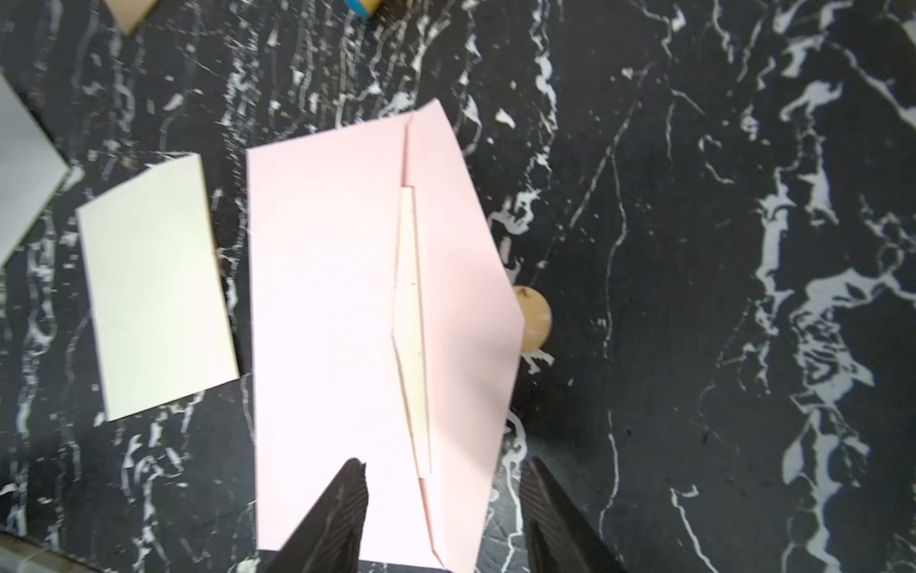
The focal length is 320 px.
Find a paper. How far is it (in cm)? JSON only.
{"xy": [160, 321], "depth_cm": 21.1}
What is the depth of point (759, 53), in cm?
14.3
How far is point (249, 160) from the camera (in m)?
0.202
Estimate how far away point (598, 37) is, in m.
0.159
